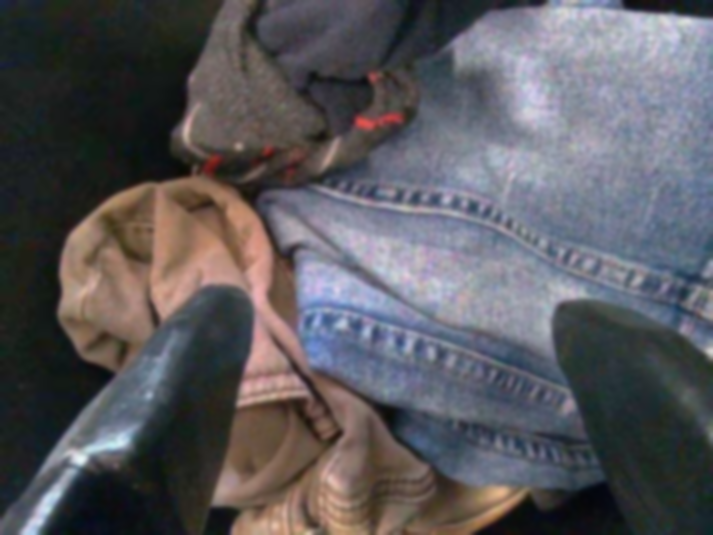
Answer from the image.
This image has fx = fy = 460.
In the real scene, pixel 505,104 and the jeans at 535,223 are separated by 5 cm, point to point.
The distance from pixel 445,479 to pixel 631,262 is 10 cm.
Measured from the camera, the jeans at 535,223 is 18 cm away.
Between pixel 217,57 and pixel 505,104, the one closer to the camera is pixel 217,57.
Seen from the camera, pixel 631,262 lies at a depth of 17 cm.
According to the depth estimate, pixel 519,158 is 18 cm from the camera.
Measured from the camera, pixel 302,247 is 17 cm away.
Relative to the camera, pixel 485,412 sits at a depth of 15 cm.
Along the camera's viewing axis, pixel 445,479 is 16 cm out.
